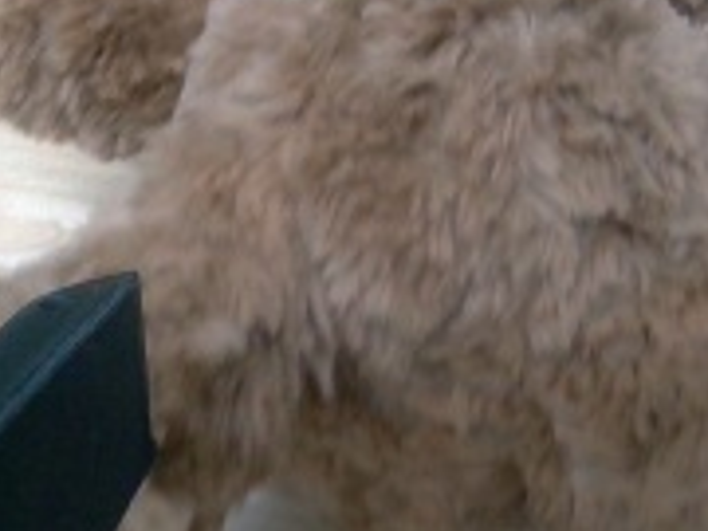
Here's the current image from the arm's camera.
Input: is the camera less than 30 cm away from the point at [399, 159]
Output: yes
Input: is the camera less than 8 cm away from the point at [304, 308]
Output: no
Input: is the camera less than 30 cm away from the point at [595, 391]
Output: yes
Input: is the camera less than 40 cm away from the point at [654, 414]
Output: yes
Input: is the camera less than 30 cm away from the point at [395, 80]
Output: yes
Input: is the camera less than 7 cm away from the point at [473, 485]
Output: no
